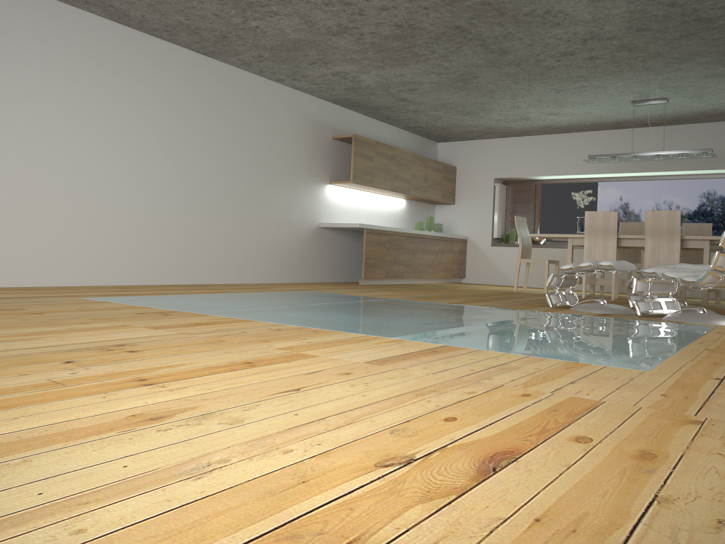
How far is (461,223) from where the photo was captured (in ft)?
35.5

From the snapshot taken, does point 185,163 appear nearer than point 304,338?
No

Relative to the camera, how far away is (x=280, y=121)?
7733mm

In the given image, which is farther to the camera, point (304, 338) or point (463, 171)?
point (463, 171)

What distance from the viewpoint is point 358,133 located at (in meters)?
9.11

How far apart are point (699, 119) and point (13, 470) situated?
9413 mm

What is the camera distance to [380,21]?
5529 millimetres

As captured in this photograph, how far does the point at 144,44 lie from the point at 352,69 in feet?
7.22

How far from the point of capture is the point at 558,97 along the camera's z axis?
777 cm

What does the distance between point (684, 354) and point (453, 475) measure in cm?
214

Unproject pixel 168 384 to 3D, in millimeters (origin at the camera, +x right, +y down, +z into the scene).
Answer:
(-529, 360, 1715)

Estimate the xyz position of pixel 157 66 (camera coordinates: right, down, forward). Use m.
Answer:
(-2.03, -1.85, 6.23)

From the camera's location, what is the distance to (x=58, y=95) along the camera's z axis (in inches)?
213

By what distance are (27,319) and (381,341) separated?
68.2 inches

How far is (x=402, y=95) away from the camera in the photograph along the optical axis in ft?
26.2

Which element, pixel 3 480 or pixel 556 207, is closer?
pixel 3 480

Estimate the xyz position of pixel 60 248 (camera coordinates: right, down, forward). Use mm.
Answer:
(-2630, -43, 5466)

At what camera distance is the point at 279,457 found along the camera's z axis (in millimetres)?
1149

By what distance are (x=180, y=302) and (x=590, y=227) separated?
4.93 m

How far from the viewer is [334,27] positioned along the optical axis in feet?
18.8

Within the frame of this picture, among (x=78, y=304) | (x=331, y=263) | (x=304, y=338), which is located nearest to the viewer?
(x=304, y=338)

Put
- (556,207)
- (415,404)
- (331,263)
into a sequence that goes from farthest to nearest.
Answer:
(556,207) > (331,263) > (415,404)

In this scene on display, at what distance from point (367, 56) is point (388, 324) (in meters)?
3.87
